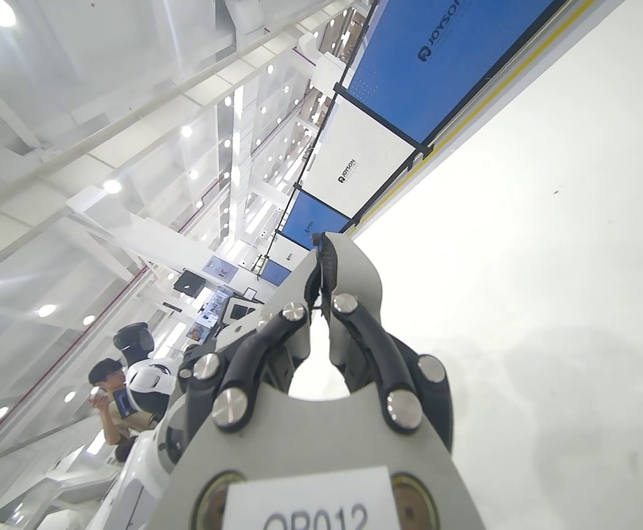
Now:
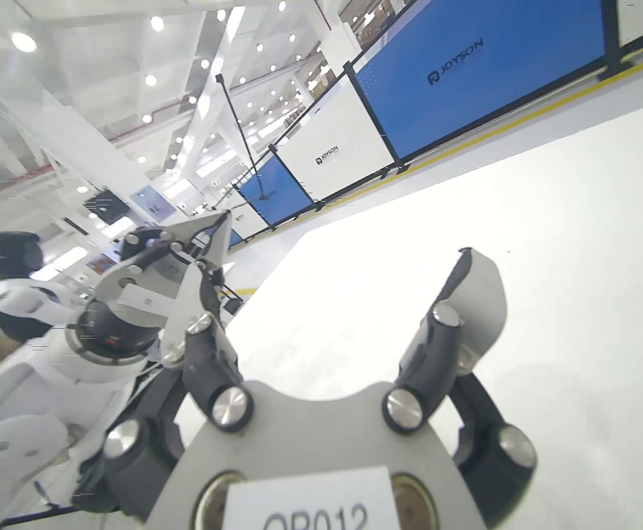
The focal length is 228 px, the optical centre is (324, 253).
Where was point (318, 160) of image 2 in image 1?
[341, 179]
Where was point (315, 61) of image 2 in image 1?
[311, 97]
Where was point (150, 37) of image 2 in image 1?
[185, 143]
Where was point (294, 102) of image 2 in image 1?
[305, 139]
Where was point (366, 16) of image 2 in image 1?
[343, 37]
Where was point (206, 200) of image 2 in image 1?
[260, 251]
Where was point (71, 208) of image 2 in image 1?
[166, 294]
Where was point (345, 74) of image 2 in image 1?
[337, 94]
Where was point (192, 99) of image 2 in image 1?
[226, 175]
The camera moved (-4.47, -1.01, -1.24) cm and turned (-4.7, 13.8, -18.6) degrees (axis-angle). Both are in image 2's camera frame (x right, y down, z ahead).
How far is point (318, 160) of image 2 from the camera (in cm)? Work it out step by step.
Same point in image 1: (341, 179)
Lens distortion: small
Corrected for the turn = (341, 179) rotated by (4.7, -13.8, 18.6) degrees = (313, 159)
Shift in x = 313 − 318 = -5 px, too small to triangulate
Estimated depth ≈ 282.7 cm
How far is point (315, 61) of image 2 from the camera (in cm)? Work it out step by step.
Same point in image 1: (311, 97)
Lens distortion: small
Corrected for the turn = (311, 97) rotated by (4.7, -13.8, 18.6) degrees = (311, 60)
Shift in x = 311 − 315 = -4 px, too small to triangulate
Estimated depth ≈ 625.1 cm
